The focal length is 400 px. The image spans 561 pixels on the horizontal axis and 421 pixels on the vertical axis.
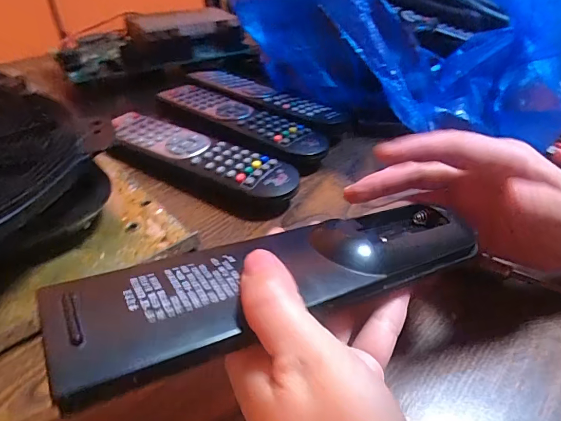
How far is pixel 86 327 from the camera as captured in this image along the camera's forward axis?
0.121m

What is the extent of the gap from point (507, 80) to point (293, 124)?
20.8 centimetres

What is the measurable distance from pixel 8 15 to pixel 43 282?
406 millimetres

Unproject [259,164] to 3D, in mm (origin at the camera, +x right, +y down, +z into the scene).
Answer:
(-16, -35, 313)

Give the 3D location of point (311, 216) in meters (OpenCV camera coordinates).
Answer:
(0.024, 0.005, 0.306)

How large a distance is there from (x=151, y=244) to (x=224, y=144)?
0.355ft

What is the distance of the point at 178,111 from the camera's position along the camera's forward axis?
0.408 metres

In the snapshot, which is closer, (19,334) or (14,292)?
(19,334)

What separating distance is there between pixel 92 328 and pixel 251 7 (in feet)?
1.156

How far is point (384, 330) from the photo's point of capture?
169mm

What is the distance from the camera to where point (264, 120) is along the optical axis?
1.216ft

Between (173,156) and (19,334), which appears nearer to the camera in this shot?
(19,334)

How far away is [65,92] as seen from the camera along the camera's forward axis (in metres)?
0.450

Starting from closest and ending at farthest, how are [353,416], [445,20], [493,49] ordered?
[353,416] → [493,49] → [445,20]

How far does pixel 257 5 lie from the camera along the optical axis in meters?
0.385

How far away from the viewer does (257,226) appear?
0.295 meters

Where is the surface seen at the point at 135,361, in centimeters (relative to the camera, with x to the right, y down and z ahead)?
(-4.2, 4.4, 11.9)

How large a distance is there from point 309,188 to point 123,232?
14.4cm

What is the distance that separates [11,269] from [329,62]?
31.9 centimetres

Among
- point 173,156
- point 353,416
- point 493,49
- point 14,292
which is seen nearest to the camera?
point 353,416

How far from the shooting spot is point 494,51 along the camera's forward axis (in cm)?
36.6

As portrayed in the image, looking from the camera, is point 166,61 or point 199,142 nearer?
point 199,142

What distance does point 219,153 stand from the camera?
1.068 ft
